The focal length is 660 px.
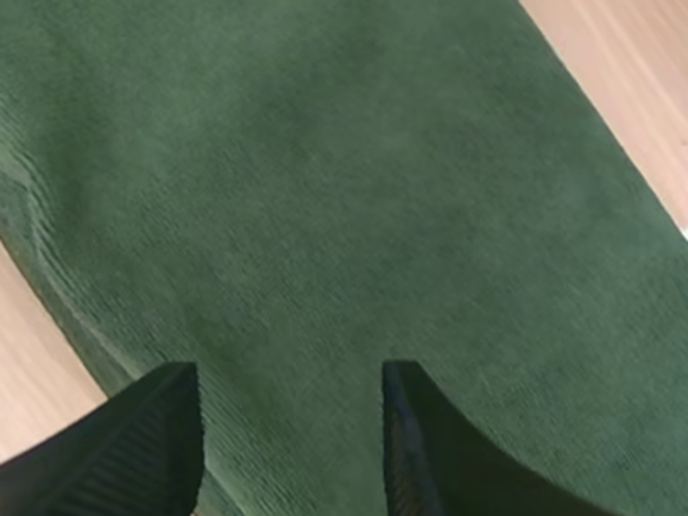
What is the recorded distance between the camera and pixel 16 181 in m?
0.21

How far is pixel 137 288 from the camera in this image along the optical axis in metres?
0.21

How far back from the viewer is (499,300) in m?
0.23

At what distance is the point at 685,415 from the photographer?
9.43 inches

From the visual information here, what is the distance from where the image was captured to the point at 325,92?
0.23 m

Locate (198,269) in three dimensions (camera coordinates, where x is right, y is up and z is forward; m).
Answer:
(-0.047, -0.004, 0.215)

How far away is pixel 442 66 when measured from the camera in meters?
0.23

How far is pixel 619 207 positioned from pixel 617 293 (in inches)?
1.28

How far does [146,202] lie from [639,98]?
19.9 centimetres

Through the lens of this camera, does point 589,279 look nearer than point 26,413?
No

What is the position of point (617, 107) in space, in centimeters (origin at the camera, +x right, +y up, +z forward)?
(11.2, 6.2, 26.2)

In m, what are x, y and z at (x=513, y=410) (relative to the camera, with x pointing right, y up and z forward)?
(0.059, -0.053, 0.231)

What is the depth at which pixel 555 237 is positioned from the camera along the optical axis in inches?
9.40

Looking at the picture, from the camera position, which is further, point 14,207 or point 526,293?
point 526,293

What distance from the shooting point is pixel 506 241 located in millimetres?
234

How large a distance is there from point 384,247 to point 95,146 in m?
0.10

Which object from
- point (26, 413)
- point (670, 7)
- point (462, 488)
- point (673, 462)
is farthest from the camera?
point (670, 7)

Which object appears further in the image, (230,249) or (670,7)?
(670,7)

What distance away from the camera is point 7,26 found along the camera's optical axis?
0.689 ft

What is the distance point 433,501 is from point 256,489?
155 millimetres

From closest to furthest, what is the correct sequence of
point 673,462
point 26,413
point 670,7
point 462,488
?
point 462,488
point 26,413
point 673,462
point 670,7

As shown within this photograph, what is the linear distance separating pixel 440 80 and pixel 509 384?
0.11 metres

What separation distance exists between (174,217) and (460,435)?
151 mm
